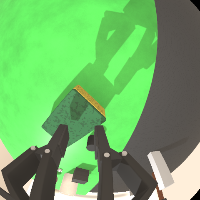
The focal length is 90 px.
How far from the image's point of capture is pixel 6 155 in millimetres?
300

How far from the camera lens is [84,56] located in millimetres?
121

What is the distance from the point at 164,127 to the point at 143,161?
896mm

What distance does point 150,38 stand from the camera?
4.33 inches

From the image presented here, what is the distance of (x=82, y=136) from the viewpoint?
13.0cm

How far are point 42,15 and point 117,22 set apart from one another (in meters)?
0.140

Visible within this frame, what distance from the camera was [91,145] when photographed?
0.147 metres

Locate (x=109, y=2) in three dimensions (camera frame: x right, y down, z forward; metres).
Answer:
(0.025, -0.168, 0.085)

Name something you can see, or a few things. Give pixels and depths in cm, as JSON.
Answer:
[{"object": "mug", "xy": [68, 185], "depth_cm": 19.8}, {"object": "cap", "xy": [90, 143], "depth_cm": 14.9}, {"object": "sponge", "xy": [76, 115], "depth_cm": 11.6}, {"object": "block", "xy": [80, 176], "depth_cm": 20.0}]

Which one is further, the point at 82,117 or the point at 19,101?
the point at 19,101

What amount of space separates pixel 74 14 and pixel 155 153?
6.516 ft

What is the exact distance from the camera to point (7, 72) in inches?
4.63

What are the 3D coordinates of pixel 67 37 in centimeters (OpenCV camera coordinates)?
(-4.8, -9.9, 10.9)

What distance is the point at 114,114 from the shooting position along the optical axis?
156 millimetres

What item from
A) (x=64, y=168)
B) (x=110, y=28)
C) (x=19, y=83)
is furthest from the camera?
(x=64, y=168)

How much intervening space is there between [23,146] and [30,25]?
1.221ft

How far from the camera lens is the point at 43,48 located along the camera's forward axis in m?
0.111

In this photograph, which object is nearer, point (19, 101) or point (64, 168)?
point (19, 101)
